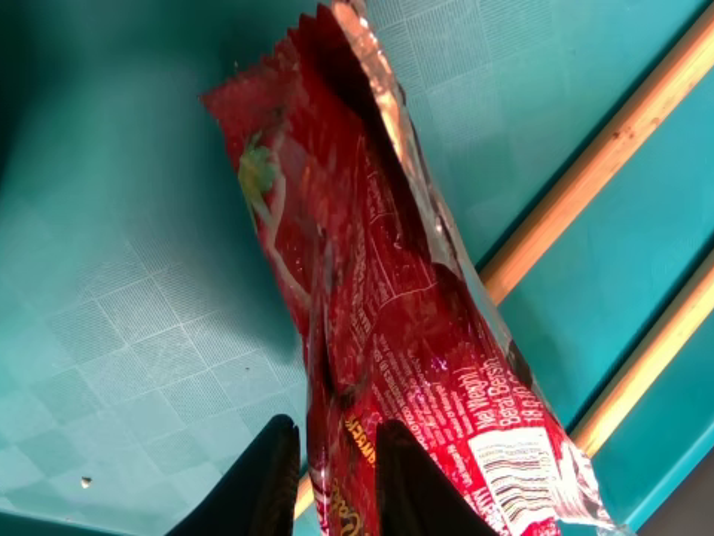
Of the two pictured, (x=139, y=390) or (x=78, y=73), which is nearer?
(x=78, y=73)

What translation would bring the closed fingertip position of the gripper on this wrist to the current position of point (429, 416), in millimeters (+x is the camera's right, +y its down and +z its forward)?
(19, -4, 4)

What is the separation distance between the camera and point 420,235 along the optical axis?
80mm

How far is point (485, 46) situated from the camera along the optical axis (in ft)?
0.289

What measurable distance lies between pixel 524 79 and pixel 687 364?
80 mm

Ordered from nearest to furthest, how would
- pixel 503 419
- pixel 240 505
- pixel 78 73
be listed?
1. pixel 240 505
2. pixel 78 73
3. pixel 503 419

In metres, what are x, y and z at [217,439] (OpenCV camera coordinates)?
(-0.034, 0.042, 0.115)

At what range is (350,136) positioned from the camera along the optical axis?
0.232 ft

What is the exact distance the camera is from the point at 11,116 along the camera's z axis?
0.268 ft

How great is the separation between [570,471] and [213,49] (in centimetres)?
11.4

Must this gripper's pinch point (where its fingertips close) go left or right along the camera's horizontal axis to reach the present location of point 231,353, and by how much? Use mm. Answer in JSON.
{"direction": "left", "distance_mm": 23}

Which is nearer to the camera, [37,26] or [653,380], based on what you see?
[37,26]

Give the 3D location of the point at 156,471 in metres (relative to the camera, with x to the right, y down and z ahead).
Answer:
(-0.050, 0.050, 0.117)

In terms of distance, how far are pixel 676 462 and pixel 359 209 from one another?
0.105 metres

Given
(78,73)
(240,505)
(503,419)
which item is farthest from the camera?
(503,419)

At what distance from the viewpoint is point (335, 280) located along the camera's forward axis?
77 mm

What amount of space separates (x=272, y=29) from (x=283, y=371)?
0.231 ft

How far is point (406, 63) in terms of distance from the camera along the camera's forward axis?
0.287 feet

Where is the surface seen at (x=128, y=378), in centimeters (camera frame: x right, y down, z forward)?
(-5.1, 2.5, 10.6)

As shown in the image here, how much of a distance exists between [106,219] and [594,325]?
0.360 feet

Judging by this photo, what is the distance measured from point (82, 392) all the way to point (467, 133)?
0.326ft

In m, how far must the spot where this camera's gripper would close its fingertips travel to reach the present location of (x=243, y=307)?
0.033

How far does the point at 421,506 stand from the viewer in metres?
0.062

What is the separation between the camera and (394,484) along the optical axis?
72 millimetres

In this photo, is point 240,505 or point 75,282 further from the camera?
point 75,282

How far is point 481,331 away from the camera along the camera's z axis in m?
0.090

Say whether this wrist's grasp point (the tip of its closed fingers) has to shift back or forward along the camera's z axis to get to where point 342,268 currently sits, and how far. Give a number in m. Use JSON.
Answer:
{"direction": "back", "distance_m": 0.017}
